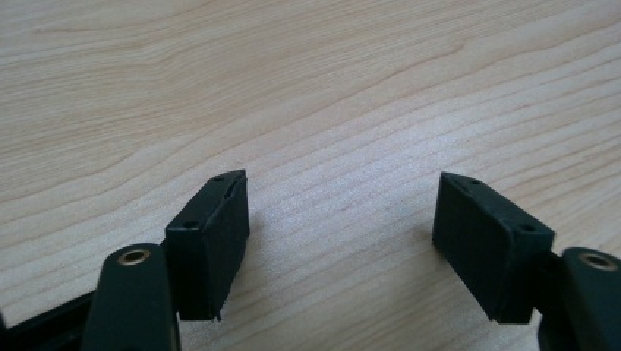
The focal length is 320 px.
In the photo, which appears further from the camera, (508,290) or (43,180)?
(43,180)

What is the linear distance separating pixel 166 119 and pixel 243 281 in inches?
2.99

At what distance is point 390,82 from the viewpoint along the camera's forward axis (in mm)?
142

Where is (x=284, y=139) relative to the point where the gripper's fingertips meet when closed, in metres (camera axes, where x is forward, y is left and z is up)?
(0.012, 0.020, 0.022)

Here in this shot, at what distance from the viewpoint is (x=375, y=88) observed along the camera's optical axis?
14.0 centimetres

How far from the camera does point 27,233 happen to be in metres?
0.106

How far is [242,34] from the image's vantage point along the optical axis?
6.25 inches

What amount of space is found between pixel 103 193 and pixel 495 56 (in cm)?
17.9

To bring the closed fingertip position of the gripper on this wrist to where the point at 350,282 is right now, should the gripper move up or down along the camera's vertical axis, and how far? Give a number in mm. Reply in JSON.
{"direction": "down", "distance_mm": 26}

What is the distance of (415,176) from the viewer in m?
0.118

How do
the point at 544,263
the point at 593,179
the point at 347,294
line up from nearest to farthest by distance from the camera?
the point at 544,263 → the point at 347,294 → the point at 593,179

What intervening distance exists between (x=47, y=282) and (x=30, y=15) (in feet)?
0.493

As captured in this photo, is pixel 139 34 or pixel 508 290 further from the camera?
pixel 139 34

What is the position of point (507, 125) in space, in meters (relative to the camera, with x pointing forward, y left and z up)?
(0.130, -0.081, 0.021)

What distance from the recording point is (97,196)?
113 mm

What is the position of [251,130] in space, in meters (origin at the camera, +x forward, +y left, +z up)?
(0.128, 0.024, 0.018)

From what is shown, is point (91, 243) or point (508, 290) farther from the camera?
point (91, 243)

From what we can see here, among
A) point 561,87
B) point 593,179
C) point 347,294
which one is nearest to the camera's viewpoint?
point 347,294

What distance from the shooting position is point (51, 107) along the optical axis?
0.134 meters

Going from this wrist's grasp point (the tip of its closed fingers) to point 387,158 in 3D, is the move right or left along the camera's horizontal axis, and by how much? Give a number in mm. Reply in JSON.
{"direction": "right", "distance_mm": 20}

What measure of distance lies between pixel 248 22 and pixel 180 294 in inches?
5.59

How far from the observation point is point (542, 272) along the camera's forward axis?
0.063 meters

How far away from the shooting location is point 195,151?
123 millimetres

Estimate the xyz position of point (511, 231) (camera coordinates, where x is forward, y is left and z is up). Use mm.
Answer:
(63, -40, -11)

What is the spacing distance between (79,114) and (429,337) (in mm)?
155

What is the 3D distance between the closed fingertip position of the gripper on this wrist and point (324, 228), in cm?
1.3

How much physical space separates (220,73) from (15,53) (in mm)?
101
